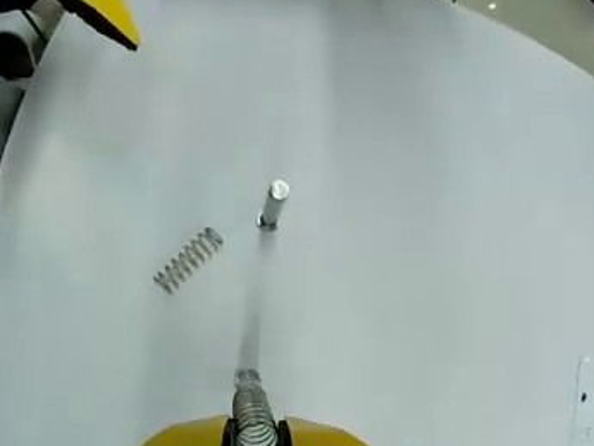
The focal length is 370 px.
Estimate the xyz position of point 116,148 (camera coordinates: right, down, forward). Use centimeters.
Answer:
(-13.8, -6.1, 25.4)

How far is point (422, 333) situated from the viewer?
0.256 metres

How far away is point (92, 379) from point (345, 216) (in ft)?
0.711

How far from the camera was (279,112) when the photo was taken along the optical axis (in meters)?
0.289

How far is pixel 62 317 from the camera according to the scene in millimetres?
210

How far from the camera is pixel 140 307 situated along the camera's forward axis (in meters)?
0.223

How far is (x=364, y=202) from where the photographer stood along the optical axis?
27.8cm

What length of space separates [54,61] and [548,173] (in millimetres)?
527

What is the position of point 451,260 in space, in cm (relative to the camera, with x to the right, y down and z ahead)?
(12.7, 2.8, 27.8)

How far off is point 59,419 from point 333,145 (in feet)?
0.964

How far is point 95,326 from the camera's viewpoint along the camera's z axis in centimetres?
21.3

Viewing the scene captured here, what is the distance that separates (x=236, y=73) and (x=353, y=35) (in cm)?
13.4

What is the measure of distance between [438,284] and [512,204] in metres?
0.127

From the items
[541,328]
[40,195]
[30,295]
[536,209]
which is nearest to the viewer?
[30,295]

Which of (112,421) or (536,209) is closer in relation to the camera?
(112,421)

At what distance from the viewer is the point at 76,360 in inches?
7.98

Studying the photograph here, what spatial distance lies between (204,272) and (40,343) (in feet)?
0.435

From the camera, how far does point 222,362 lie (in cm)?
22.3

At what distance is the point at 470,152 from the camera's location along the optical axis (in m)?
0.318

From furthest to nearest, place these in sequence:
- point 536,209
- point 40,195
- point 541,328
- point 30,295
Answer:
point 536,209, point 541,328, point 40,195, point 30,295

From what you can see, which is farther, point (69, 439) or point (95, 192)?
point (95, 192)

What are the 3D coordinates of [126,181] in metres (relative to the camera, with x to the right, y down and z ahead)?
(-0.125, -0.033, 0.248)
